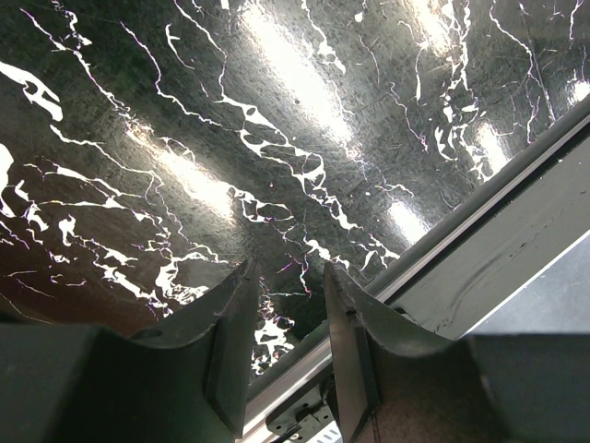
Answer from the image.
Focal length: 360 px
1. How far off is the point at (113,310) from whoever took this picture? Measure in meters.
0.285 metres
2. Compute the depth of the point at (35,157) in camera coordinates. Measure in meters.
0.223 metres
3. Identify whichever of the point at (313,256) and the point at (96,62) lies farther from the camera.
the point at (313,256)
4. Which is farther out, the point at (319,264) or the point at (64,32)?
the point at (319,264)
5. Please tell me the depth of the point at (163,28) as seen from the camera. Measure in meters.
0.213 metres
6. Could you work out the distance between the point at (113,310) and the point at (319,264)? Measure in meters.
0.175 metres
